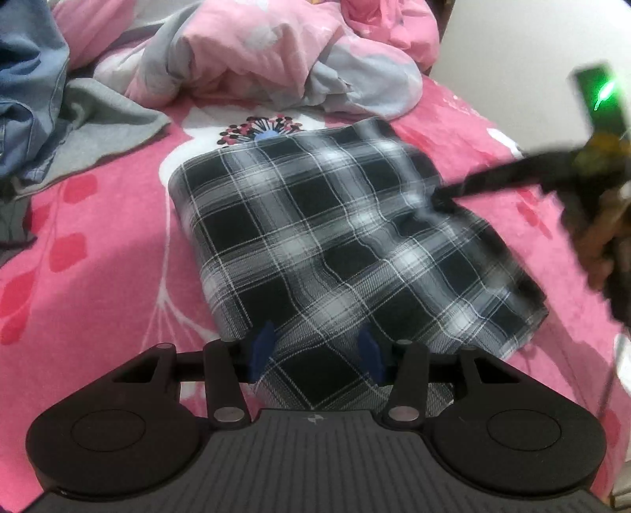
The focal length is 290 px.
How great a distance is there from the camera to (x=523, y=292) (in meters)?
0.217

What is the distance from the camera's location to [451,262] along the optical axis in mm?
225

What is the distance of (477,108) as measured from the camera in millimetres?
1299

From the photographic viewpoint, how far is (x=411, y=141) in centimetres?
38.2

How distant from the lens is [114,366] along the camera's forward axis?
13.7cm

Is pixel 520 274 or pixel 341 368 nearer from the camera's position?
pixel 341 368

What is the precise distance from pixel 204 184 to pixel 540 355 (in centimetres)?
30.8

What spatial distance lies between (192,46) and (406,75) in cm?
34.5

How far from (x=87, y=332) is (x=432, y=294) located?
0.809 feet

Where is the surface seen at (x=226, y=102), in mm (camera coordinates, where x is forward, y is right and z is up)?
(365, -129, 226)

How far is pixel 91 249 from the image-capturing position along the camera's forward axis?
18.6 cm

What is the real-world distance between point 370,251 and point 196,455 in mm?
189

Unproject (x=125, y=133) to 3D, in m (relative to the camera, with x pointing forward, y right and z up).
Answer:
(0.283, -0.239, 0.157)

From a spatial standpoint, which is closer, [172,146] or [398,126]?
[172,146]

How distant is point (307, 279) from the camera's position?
0.194m

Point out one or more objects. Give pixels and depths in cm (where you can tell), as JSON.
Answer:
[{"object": "pink floral bedsheet", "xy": [91, 252], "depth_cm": 18.4}, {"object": "blue denim garment", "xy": [28, 79]}, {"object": "folded plaid garment", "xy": [335, 252], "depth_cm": 21.1}, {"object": "grey garment", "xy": [106, 122], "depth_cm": 29.6}]

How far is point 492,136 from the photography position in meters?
0.502

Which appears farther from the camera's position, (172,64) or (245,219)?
(172,64)
